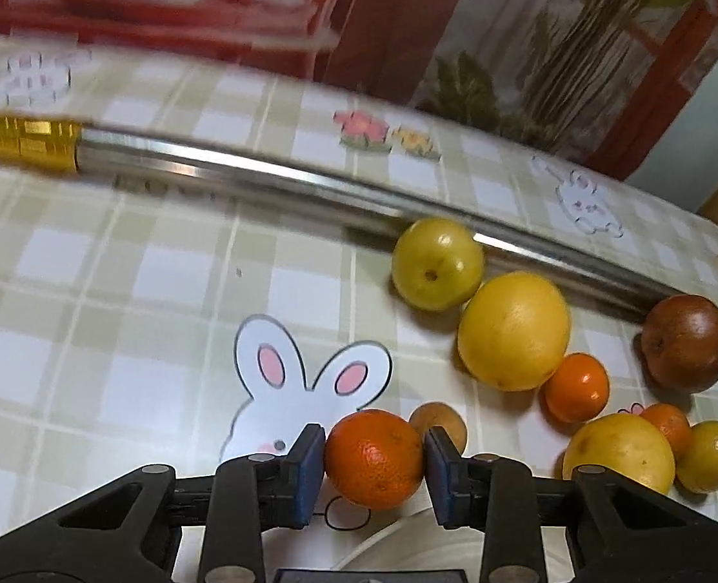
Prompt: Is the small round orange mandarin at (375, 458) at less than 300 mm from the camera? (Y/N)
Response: Y

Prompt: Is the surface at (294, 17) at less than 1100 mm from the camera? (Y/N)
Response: Y

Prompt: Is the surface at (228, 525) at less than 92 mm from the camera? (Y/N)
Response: Y

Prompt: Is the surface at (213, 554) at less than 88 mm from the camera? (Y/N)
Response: Y

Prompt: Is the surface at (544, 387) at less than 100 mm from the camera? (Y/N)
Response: N

